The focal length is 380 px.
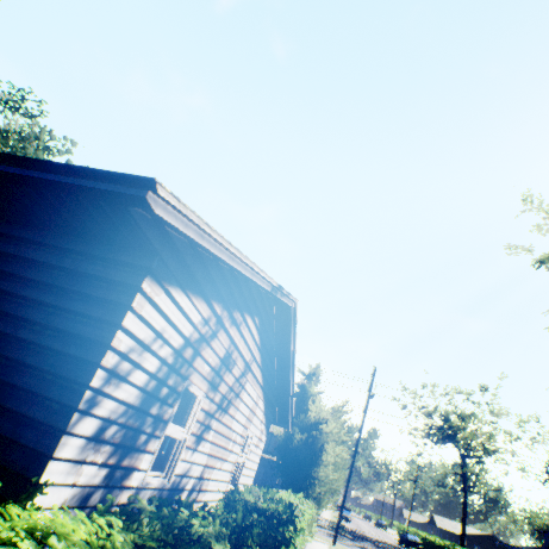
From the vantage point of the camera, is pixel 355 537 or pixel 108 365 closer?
pixel 108 365

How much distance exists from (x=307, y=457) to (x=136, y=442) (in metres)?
13.1

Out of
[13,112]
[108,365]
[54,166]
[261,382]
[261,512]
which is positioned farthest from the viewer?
[13,112]

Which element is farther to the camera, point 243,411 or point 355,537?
point 355,537

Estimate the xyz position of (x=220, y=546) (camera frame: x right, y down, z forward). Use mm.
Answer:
(-502, 2514, 3273)

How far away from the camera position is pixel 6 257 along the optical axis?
187 inches

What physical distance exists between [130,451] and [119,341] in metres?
1.67

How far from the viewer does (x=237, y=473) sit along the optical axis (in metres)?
10.3

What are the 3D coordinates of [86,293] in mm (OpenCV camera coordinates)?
(-2157, 235, 4305)

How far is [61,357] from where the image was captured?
392 cm

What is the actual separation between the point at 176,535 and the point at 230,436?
5912mm

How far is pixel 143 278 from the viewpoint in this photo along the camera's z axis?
14.2ft

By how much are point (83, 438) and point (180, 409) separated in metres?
10.3

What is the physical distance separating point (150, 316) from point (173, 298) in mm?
497

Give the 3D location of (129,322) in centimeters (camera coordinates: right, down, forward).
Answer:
(-161, 54, 414)

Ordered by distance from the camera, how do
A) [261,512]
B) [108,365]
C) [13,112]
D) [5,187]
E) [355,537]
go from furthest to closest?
1. [355,537]
2. [13,112]
3. [261,512]
4. [5,187]
5. [108,365]

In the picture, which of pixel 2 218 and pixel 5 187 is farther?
pixel 2 218

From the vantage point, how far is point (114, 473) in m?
4.40

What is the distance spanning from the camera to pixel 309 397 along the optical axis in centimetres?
7448

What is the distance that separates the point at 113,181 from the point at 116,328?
157cm

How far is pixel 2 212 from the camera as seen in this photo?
4877mm

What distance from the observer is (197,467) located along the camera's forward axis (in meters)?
6.98

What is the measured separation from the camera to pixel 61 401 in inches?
144
